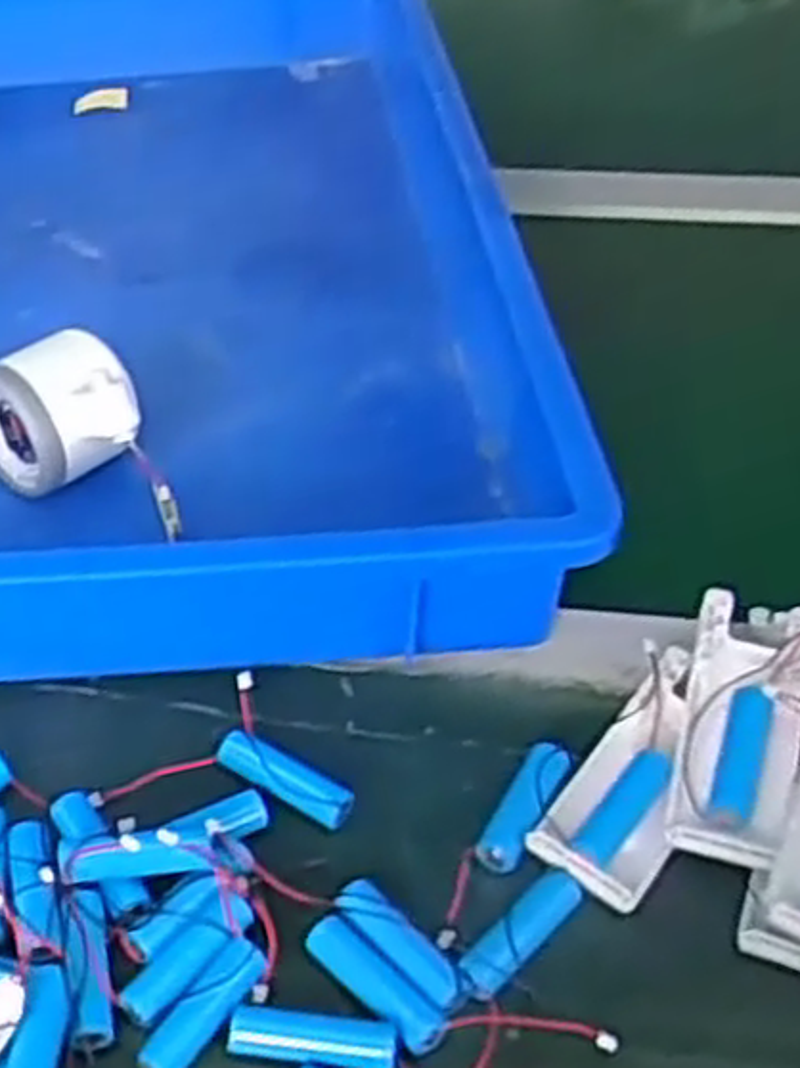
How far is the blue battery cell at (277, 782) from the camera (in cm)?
49.4
